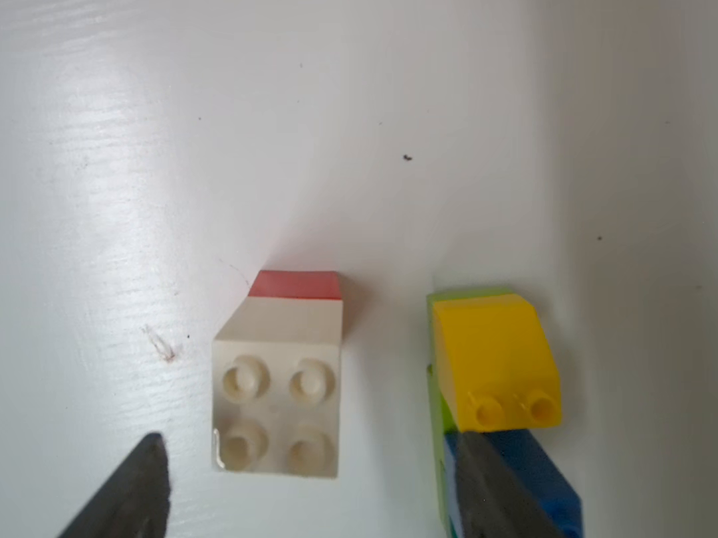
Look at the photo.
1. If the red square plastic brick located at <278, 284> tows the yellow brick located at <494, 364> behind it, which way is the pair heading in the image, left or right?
Left
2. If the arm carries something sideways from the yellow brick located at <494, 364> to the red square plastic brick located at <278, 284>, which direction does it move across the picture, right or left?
Left
